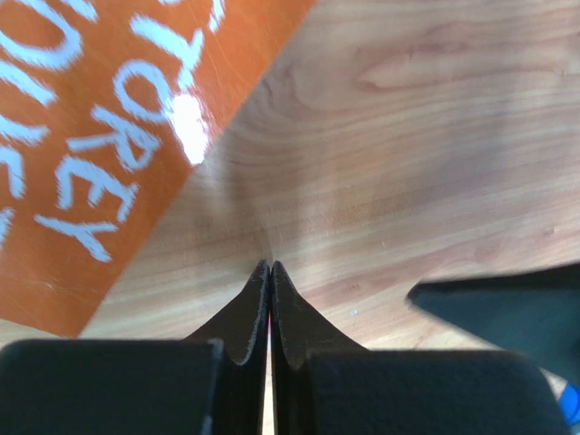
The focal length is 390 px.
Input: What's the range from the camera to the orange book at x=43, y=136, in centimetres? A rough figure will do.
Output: 8 cm.
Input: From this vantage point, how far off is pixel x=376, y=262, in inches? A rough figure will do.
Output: 7 in.
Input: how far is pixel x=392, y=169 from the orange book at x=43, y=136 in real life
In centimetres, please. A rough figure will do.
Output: 12 cm.
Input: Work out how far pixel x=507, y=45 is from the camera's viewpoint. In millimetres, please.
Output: 157 mm.
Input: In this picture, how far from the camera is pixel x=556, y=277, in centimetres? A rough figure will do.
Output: 14 cm.
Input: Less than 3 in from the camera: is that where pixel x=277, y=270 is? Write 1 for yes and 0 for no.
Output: 0
